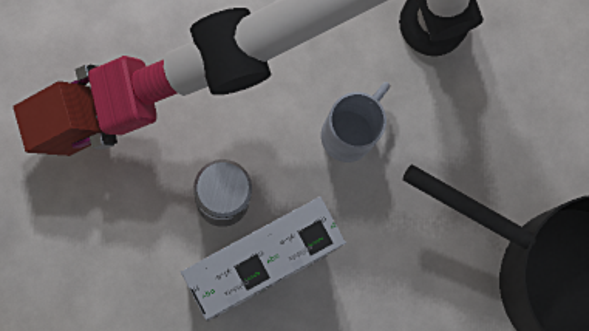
**What's the distance from my viewpoint to the spot at (x=376, y=122)?**
1.27 meters

**At what distance from the camera does the box at (x=56, y=119) appear?**
1.17 meters

**What's the distance to the spot at (x=534, y=218) from the camera position?**
1.29 meters

**Would the spot at (x=198, y=76) be more than 3 meters from the camera in this shot?**
no

**For this photo, is the spot at (x=220, y=53) or the pot at (x=585, y=274) closer to the camera?**
the spot at (x=220, y=53)

**Distance of the mug at (x=354, y=124) from the lens?**
1.32 meters

